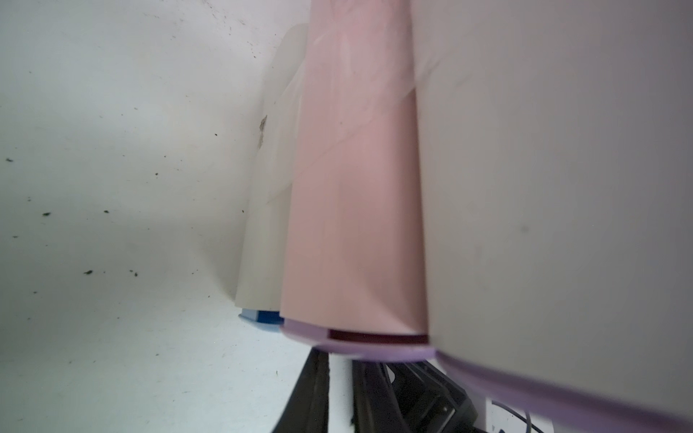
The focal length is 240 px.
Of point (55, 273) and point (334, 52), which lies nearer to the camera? Point (334, 52)
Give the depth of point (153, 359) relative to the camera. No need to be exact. About 0.14 meters
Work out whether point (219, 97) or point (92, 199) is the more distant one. Point (219, 97)
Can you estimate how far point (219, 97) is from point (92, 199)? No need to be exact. About 0.11 meters
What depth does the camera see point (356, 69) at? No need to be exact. About 0.09 meters
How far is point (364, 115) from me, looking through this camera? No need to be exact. About 0.08 meters
